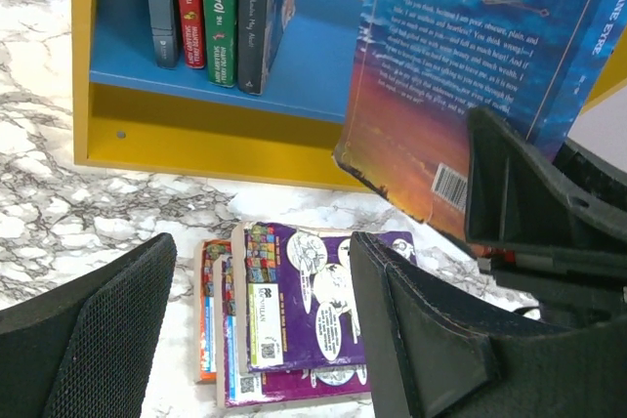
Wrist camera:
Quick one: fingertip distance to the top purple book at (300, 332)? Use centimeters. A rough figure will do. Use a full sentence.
The separation between the fingertips and the top purple book at (300, 332) measures 25 cm.
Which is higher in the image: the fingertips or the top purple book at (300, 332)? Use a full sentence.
The fingertips are higher in the image.
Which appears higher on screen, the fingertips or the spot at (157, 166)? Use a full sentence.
The spot at (157, 166) is higher in the 2D image.
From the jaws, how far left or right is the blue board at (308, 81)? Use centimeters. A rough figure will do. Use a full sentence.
The left/right gap between the gripper fingers and the blue board at (308, 81) measures 4 cm right.
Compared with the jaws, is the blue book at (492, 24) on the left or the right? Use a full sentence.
To grasp the blue book at (492, 24), the jaws have to slide right.
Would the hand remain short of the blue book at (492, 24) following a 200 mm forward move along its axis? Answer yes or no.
No.
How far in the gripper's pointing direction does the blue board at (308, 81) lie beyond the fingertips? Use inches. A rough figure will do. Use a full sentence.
Counting only the direction the gripper points, the blue board at (308, 81) is ahead of the jaw tips by 11 in.
